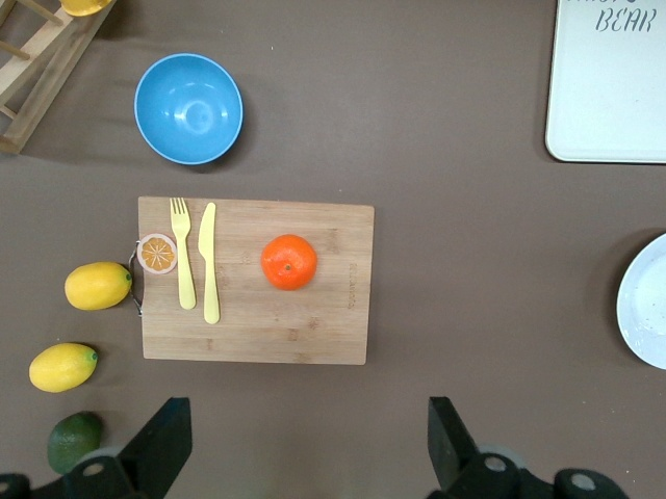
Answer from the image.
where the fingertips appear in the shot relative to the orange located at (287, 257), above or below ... below
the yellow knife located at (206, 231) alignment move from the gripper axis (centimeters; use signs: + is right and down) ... -17.2, -5.9
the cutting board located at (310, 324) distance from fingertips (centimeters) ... 43.3
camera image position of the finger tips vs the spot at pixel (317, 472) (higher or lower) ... higher
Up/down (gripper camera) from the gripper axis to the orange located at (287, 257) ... up
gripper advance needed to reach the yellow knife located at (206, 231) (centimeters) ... 40.6
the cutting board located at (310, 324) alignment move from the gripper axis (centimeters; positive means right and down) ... -2.8, 8.0
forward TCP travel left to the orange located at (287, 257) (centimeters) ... 36.1
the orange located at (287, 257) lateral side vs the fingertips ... left
